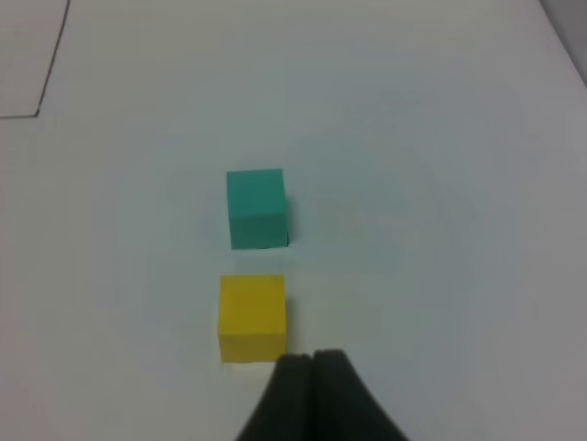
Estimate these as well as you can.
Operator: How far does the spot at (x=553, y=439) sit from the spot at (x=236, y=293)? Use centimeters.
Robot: Around 20.6 cm
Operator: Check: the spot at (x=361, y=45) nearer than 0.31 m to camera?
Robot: No
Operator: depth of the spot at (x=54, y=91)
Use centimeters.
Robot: Around 54.1 cm
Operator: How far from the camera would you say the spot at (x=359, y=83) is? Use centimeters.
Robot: Around 56.4 cm
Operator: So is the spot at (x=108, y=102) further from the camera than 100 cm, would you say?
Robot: No
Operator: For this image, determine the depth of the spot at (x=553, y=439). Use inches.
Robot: Around 14.3 in
